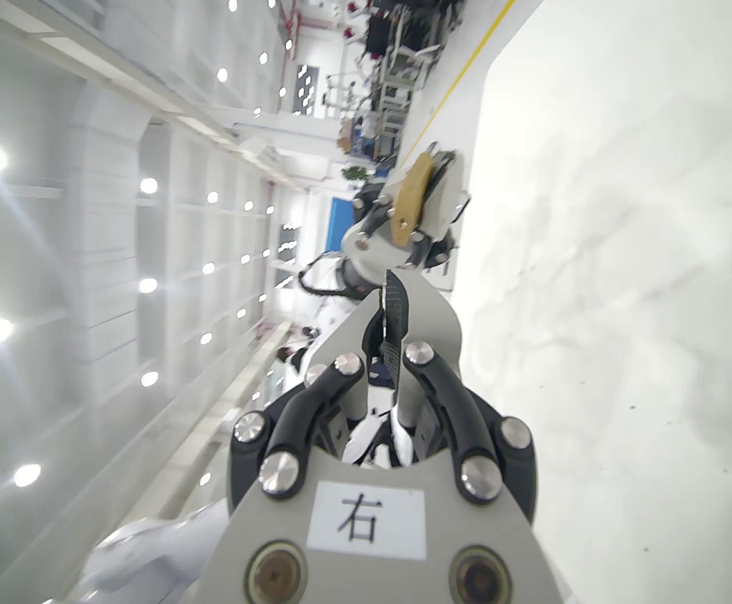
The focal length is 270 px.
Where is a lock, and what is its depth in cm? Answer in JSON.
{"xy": [413, 194], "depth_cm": 14.9}
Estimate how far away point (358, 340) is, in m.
0.099
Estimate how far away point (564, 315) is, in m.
0.245
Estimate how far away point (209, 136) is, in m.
3.859
